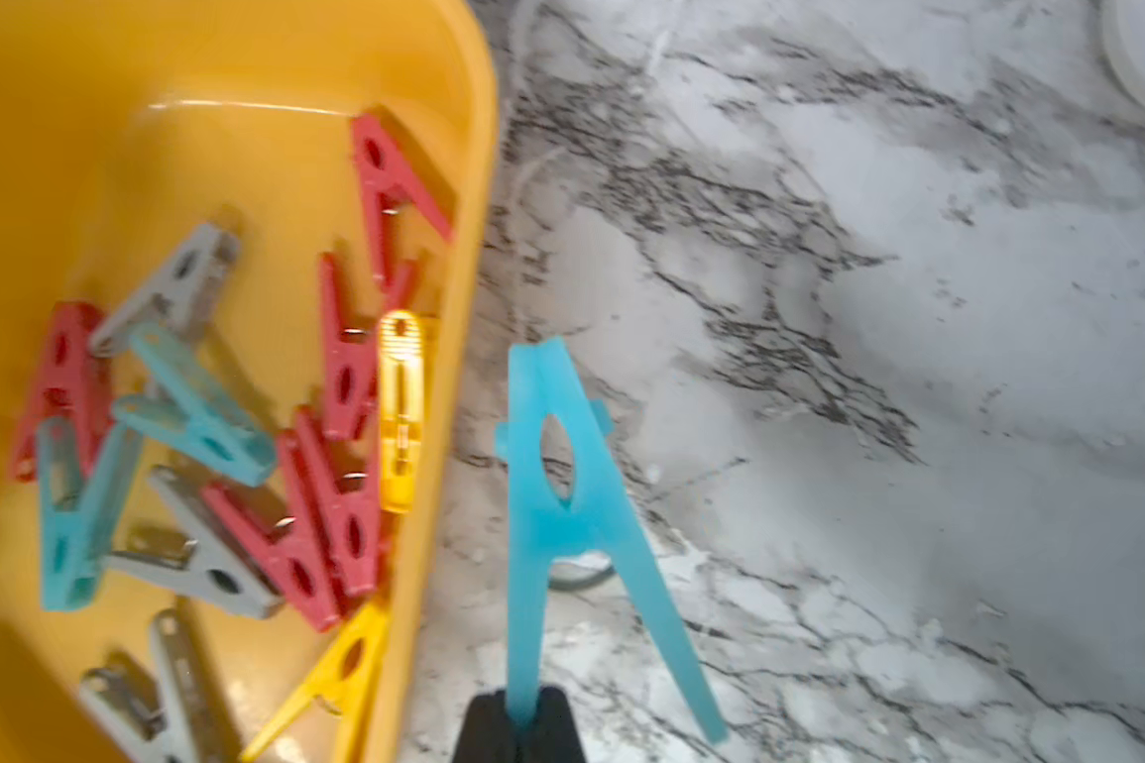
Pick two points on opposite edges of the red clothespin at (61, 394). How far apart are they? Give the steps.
Physical size ≈ 2.5 cm
Opposite edges: (31, 385), (110, 410)
Size in the image = √((110 - 31)² + (410 - 385)²) = 83 px
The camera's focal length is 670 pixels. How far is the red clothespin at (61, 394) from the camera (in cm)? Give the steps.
Depth = focal length × physical size / size in the image = 670 × 2.5 / 83 = 20.2 cm
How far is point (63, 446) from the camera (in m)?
0.211
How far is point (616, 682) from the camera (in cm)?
19.3
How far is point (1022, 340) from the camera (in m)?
0.197
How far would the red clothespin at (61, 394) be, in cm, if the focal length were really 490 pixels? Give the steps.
Depth = focal length × physical size / size in the image = 490 × 2.5 / 83 = 14.8 cm
